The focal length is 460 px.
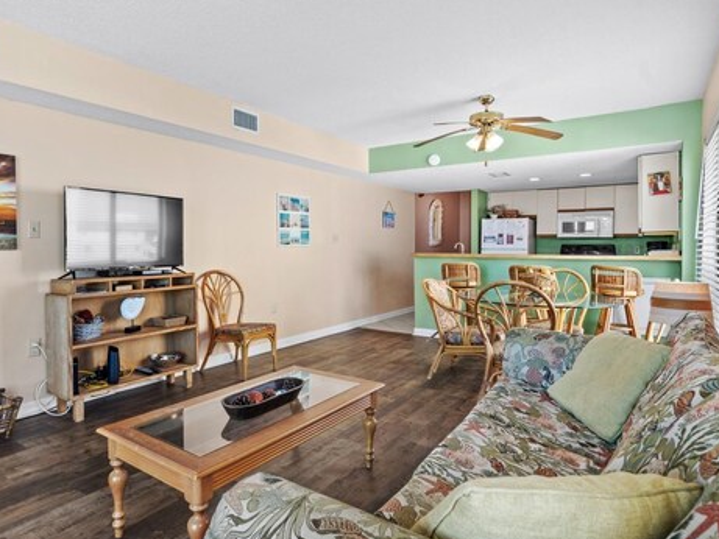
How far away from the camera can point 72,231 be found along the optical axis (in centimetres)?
307

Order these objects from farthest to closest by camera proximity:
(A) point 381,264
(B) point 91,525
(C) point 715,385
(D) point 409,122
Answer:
1. (A) point 381,264
2. (D) point 409,122
3. (B) point 91,525
4. (C) point 715,385

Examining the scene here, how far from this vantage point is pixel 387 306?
765 centimetres

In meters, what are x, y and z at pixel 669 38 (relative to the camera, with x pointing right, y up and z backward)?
(2.04, 1.54, -3.28)

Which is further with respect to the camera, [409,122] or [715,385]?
[409,122]

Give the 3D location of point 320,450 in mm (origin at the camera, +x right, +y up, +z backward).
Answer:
(-238, -1065, -2656)

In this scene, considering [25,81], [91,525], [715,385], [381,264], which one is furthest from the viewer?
[381,264]

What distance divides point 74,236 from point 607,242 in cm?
787

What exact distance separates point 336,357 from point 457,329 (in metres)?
1.46

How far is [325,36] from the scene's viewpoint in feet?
9.78

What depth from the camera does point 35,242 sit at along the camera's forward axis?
307cm

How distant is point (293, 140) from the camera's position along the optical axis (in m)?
4.95

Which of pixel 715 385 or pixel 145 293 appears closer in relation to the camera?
pixel 715 385

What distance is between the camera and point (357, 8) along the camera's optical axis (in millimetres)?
2660

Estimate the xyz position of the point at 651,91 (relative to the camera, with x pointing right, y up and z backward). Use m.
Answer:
(2.52, 1.56, -4.29)

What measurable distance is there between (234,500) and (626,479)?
71 centimetres

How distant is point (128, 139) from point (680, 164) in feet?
17.6

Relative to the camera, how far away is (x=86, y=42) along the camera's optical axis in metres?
2.91

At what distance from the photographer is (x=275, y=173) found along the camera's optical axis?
17.2 feet

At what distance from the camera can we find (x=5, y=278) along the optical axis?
2.92m

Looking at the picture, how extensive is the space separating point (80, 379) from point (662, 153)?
5995 mm

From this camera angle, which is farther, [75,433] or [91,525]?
[75,433]

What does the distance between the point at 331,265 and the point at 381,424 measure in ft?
11.1
